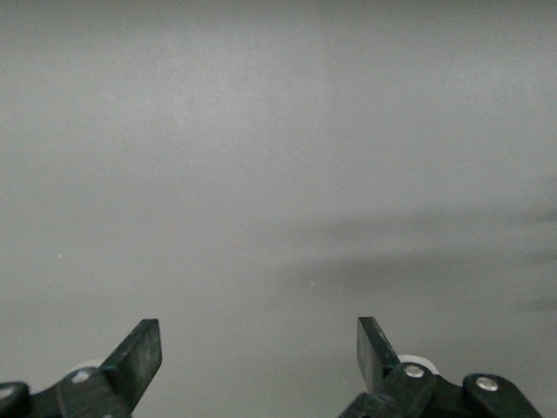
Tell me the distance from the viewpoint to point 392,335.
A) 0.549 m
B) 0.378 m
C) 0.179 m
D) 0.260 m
A)
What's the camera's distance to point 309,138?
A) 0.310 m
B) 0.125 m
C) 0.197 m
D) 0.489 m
D)
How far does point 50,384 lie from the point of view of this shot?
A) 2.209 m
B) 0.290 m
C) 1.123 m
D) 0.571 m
D)
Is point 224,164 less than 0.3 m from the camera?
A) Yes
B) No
B)
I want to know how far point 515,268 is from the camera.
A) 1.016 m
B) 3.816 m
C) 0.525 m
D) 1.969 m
C)
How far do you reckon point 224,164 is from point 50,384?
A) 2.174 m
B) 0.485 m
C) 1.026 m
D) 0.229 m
B)
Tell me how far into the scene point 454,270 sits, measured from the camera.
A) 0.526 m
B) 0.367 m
A)
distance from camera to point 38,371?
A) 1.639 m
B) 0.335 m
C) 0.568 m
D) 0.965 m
C)
